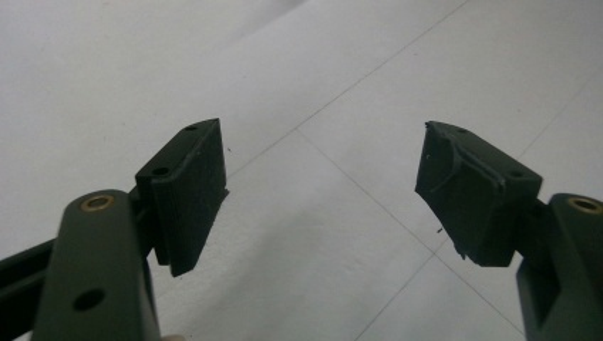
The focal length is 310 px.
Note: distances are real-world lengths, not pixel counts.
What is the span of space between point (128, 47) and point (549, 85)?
26.2cm

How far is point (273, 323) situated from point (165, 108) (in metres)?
0.131

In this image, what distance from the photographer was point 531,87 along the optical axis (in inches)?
6.89

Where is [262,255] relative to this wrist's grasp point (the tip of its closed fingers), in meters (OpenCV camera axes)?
(-0.022, 0.042, 0.030)

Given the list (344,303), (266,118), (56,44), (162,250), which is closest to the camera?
(162,250)

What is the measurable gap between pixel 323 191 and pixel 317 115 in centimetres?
4.7

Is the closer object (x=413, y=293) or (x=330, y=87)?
(x=413, y=293)

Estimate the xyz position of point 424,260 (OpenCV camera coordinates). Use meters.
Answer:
(0.053, 0.039, 0.134)

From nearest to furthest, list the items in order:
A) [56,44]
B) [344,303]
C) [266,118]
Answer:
[344,303] < [266,118] < [56,44]

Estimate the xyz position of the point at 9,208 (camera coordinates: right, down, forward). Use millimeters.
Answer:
(-144, 18, 151)

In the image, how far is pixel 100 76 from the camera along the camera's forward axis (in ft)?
0.635

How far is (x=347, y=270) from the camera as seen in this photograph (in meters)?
0.133

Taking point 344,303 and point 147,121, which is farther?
point 147,121

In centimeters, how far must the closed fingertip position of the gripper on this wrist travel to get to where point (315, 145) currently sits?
5.7

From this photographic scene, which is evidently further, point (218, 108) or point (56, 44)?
point (56, 44)

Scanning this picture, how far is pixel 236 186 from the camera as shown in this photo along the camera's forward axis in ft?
0.505

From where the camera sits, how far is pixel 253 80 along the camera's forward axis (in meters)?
0.188

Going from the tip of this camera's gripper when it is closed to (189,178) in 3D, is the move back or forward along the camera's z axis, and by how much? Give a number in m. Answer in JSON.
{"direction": "back", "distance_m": 0.022}

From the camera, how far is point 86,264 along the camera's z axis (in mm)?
62

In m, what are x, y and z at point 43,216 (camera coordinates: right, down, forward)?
(-0.125, 0.022, 0.148)

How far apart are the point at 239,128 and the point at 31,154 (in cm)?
11.3

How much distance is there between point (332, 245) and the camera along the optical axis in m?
0.138

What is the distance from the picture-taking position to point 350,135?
6.56 inches

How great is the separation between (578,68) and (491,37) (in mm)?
51

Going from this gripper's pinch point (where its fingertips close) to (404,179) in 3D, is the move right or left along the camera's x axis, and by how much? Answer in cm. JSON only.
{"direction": "right", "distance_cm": 4.6}

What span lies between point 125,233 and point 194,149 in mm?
30

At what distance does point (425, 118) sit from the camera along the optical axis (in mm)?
170
